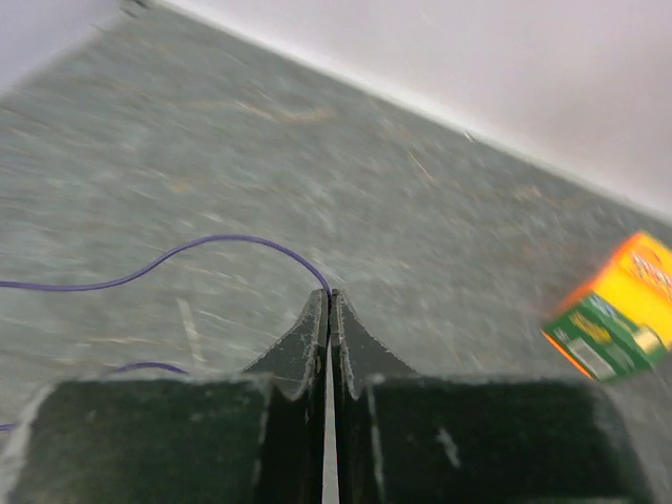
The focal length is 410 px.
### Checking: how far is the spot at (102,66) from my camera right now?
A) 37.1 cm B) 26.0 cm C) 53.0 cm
C

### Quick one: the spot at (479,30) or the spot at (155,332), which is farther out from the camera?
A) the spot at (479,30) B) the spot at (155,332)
A

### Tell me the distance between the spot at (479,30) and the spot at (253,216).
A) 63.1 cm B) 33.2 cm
B

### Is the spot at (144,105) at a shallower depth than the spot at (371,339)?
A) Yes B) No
B

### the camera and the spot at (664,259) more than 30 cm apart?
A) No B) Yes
B

